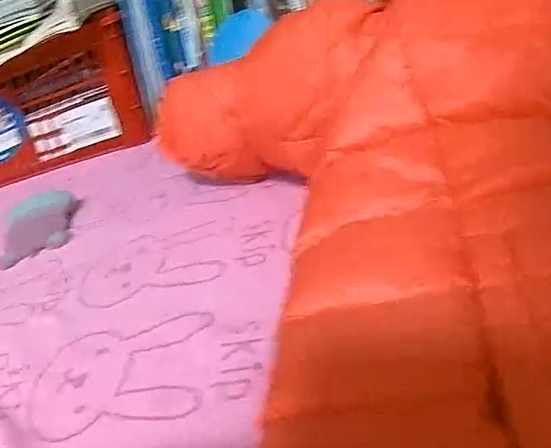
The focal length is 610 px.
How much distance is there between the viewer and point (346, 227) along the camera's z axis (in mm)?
282

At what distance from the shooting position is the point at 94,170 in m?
0.563

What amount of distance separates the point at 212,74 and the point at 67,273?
15.7cm

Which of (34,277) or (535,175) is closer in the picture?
(535,175)

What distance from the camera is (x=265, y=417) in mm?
204

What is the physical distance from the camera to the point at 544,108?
11.22 inches

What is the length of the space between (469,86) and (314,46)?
89mm

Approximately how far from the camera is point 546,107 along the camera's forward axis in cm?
28.5

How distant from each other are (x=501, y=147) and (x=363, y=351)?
0.431 feet

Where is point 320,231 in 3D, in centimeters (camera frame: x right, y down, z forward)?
(2.1, 0.4, 29.0)

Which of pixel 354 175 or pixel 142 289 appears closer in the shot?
pixel 354 175

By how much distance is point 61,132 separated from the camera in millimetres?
600

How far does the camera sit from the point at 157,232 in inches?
16.00

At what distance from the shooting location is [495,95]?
29.2 cm

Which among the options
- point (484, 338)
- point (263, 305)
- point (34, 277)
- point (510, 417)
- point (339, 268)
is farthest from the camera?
point (34, 277)

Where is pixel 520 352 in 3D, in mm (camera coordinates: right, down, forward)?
(83, 43, 194)

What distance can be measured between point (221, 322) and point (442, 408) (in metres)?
0.142

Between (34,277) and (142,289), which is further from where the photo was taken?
(34,277)

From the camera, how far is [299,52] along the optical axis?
1.110 ft

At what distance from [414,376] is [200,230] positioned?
0.720 ft

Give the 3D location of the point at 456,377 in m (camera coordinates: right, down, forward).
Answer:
(0.059, 0.050, 0.191)

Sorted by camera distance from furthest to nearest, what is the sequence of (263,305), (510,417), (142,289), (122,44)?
1. (122,44)
2. (142,289)
3. (263,305)
4. (510,417)

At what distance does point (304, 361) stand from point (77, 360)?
145 mm
